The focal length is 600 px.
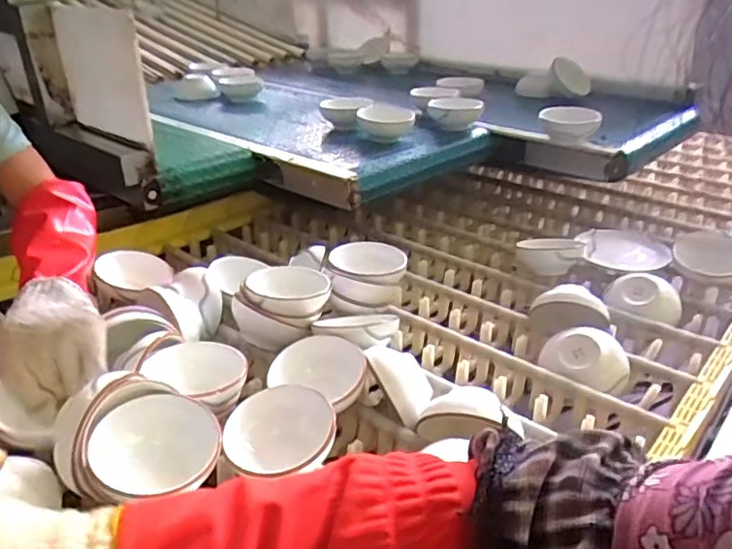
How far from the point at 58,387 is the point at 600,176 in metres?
0.891

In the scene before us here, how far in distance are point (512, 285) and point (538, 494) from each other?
26.84 inches

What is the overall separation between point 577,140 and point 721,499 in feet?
2.842

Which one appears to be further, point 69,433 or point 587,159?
point 587,159

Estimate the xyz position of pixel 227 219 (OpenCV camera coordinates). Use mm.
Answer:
(-277, -110, 1195)

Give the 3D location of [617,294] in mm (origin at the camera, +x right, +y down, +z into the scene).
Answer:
(357, 29, 849)

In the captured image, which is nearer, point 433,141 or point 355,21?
point 433,141

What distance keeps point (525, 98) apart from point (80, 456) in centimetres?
113.1

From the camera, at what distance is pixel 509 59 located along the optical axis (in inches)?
53.03

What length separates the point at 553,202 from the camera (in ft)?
4.121

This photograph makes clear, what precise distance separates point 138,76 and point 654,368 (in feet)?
2.782

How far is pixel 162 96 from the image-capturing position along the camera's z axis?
1527 millimetres

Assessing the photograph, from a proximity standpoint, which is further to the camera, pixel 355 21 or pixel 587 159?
pixel 355 21

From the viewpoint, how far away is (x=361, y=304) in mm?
810

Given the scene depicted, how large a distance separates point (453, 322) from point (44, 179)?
1.962 feet

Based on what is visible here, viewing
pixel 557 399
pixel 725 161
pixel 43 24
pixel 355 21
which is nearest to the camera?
pixel 557 399

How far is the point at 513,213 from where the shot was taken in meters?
1.215

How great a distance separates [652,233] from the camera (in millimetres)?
1071

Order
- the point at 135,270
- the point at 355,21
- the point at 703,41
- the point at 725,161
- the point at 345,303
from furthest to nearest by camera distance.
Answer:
the point at 355,21, the point at 725,161, the point at 703,41, the point at 135,270, the point at 345,303

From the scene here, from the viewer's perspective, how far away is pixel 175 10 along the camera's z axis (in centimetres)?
201.5

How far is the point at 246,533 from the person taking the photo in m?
0.293

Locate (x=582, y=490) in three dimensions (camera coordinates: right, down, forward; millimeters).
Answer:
(102, 102, 282)

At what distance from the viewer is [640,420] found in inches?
26.02
